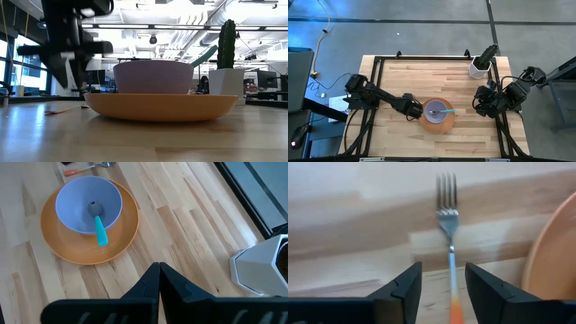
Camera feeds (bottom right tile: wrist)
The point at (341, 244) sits 0.16 meters from the camera.
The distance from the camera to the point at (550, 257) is 0.16 meters.
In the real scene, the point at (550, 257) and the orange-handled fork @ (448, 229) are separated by 0.11 meters, point to point.
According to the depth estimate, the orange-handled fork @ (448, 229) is 0.16 meters from the camera.
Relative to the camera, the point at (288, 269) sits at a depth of 0.16 meters.
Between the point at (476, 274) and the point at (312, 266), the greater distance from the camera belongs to the point at (312, 266).
